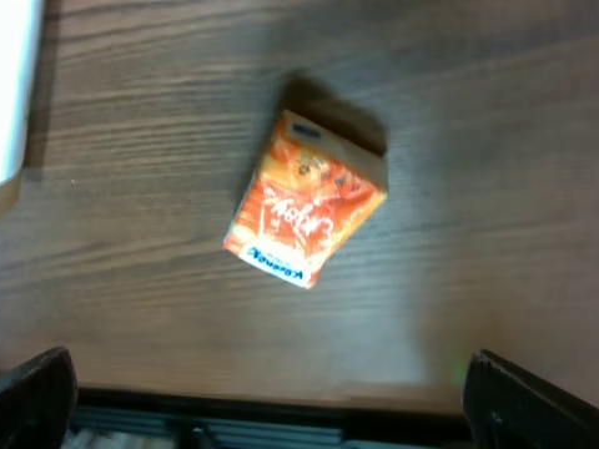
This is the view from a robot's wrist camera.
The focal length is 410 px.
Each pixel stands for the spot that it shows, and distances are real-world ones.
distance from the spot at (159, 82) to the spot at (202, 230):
88 millimeters.
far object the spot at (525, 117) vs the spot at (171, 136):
The spot at (171, 136).
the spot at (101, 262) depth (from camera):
267 millimeters.
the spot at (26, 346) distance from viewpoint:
370 millimeters.
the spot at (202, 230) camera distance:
233 millimeters.
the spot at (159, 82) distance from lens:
176 millimeters.
